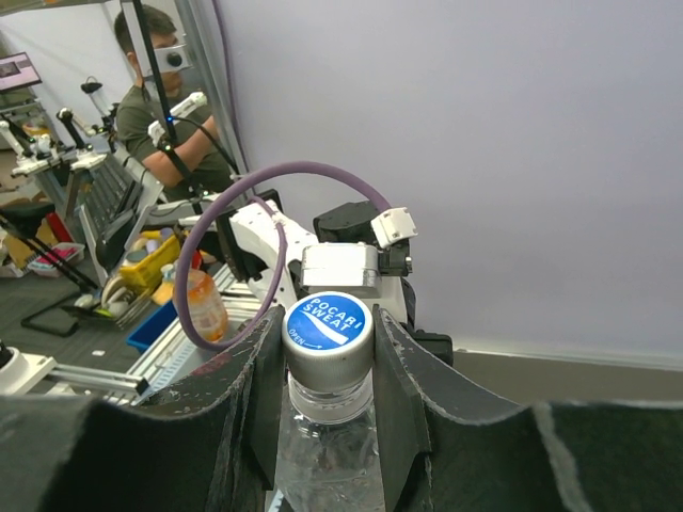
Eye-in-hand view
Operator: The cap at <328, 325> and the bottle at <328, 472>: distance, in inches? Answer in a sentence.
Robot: From the cap at <328, 325> to the bottle at <328, 472> it is 2.7 inches.
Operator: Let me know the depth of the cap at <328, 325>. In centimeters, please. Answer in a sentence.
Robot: The camera is separated from the cap at <328, 325> by 12.6 centimeters.
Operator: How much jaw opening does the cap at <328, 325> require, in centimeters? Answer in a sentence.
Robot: The physical width of the cap at <328, 325> comes out to 2.6 centimeters.
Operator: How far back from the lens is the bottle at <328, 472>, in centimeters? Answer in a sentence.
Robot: Measured from the camera, the bottle at <328, 472> is 15.7 centimeters away.
